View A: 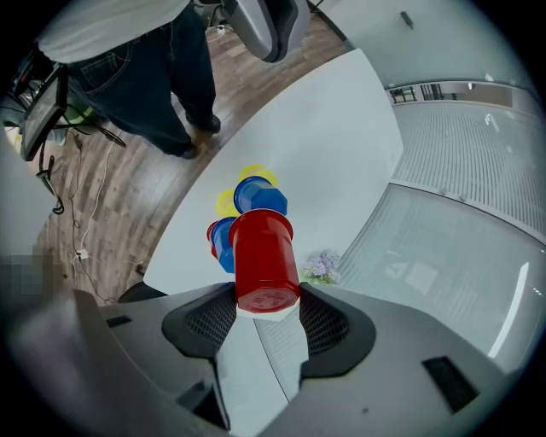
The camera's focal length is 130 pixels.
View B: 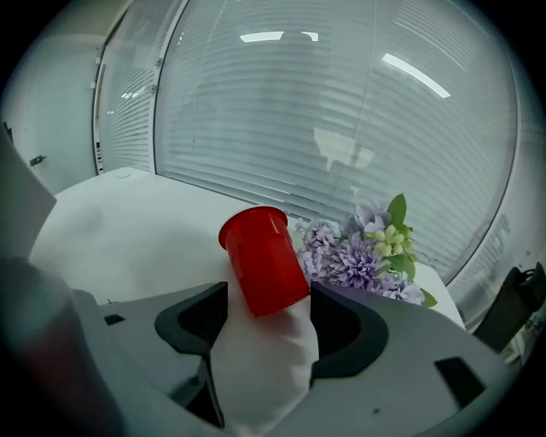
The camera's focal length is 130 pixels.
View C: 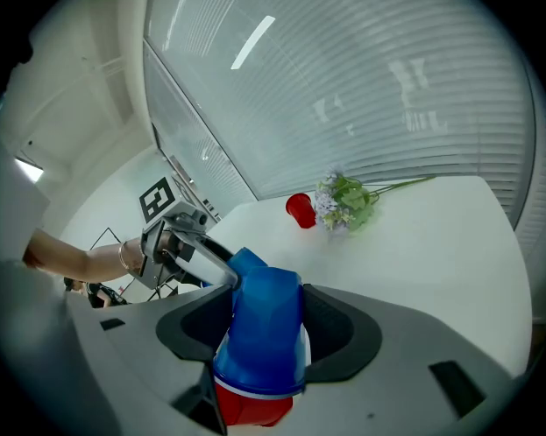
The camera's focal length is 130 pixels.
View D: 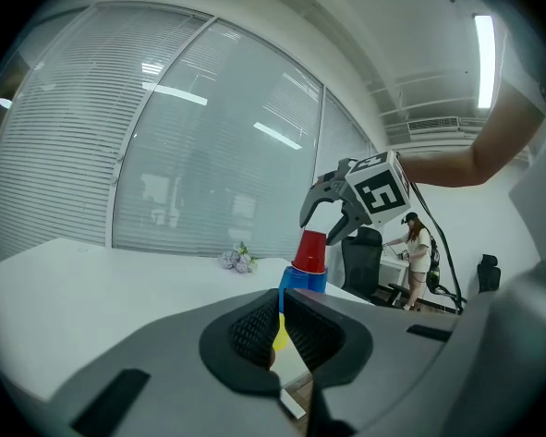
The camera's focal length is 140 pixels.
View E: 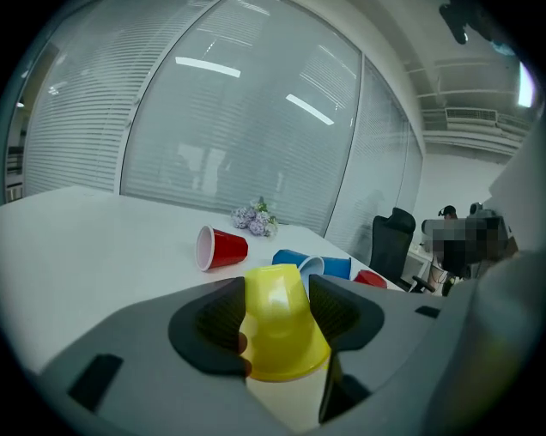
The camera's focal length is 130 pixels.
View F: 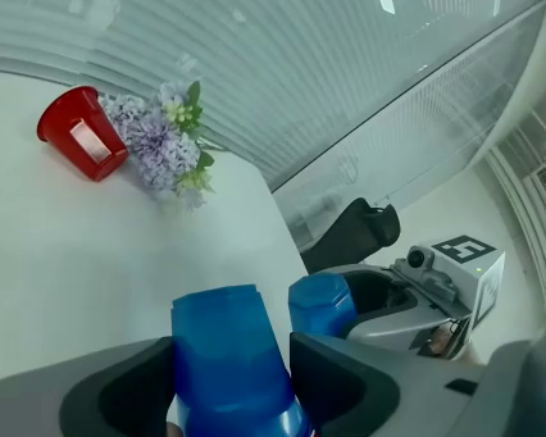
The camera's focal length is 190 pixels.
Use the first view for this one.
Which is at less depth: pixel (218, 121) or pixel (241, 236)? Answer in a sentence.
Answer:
Pixel (241, 236) is nearer.
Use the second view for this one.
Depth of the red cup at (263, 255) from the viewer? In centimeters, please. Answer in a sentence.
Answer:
The depth is 9.6 centimeters.
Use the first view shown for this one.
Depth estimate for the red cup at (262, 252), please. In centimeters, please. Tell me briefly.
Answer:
10.6 centimeters, roughly.
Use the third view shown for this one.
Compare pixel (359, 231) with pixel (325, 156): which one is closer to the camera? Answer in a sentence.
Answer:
Pixel (359, 231) sits closer.
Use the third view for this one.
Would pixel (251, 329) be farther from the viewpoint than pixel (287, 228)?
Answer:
No.
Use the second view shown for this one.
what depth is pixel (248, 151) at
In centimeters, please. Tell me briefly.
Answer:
About 24.8 centimeters from the camera.
